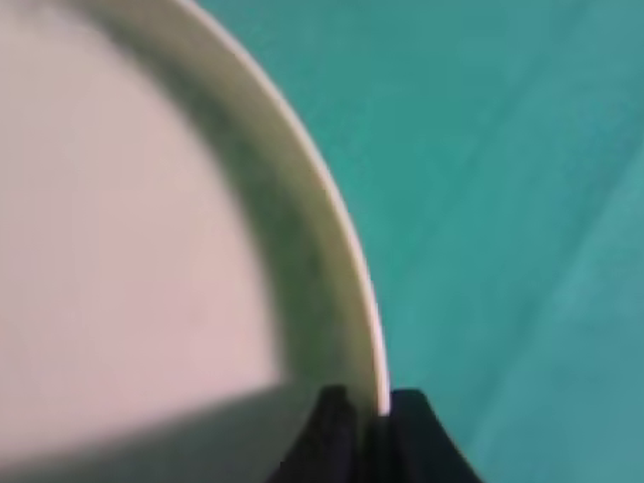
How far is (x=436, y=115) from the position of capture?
163 mm

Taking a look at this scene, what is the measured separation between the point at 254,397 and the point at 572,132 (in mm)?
95

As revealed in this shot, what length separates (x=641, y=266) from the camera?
6.21 inches

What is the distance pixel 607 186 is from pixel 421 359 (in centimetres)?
6.0

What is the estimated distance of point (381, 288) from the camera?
0.523 feet

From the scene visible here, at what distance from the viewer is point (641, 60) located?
0.162m

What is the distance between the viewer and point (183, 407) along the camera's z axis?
13.4 cm

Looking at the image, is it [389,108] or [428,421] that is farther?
[389,108]

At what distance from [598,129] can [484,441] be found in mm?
78

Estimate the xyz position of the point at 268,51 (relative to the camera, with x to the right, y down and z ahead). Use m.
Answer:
(-0.013, -0.045, 0.167)

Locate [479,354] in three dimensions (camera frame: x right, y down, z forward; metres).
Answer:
(0.036, 0.026, 0.158)

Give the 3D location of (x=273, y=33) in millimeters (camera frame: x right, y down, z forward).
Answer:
(-11, -50, 167)

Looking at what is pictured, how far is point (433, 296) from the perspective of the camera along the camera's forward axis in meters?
0.159

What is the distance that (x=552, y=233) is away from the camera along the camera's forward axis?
0.523 ft

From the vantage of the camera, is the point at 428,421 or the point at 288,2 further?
the point at 288,2

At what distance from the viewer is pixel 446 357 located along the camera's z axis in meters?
0.158

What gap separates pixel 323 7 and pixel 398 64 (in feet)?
0.075

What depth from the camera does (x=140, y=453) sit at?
0.133 meters

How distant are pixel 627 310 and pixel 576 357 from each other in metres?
0.016

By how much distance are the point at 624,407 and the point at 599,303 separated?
2.4 cm

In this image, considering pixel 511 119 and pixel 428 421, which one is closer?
pixel 428 421
